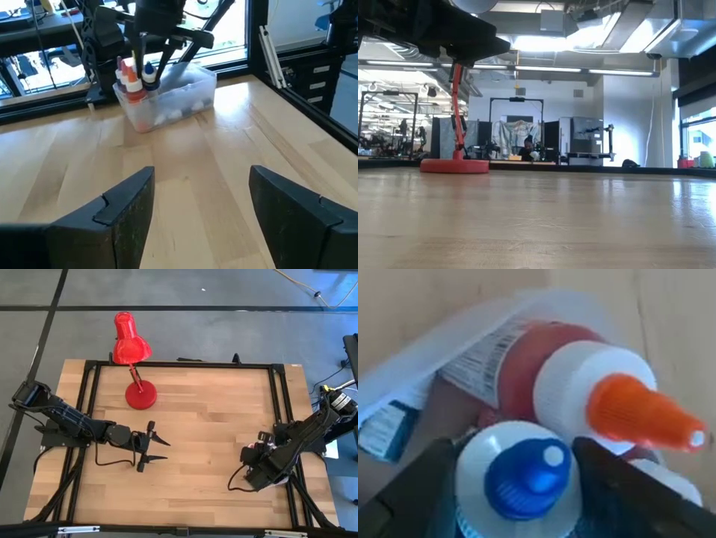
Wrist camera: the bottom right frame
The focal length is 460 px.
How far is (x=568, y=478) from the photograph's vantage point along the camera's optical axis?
0.304ft

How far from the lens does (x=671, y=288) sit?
0.233 metres

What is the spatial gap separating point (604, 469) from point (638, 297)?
154 millimetres

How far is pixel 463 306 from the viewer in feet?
0.606

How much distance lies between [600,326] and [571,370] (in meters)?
0.086

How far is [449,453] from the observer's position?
9.5 cm

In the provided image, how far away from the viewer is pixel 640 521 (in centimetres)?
7.1

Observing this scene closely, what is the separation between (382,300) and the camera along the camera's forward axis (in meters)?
0.169

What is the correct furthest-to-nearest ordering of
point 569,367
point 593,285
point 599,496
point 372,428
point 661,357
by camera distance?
point 661,357 > point 593,285 > point 372,428 > point 569,367 > point 599,496

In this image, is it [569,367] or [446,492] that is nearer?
[446,492]

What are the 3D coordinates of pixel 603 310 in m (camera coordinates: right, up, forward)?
(0.030, 0.043, 0.219)

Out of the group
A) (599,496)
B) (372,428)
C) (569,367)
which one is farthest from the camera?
(372,428)

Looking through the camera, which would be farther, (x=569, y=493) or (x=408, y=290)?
(x=408, y=290)

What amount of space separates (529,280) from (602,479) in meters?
0.130

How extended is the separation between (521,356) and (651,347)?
0.103m

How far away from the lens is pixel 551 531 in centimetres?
9.4

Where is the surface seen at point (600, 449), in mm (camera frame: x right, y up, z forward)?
(13, -10, 100)

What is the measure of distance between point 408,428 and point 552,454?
0.103 metres

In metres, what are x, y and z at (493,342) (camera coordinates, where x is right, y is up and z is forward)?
(-0.017, 0.023, 0.169)

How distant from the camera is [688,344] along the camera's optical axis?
9.79 inches

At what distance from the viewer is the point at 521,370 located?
0.503 feet

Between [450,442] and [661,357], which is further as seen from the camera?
[661,357]
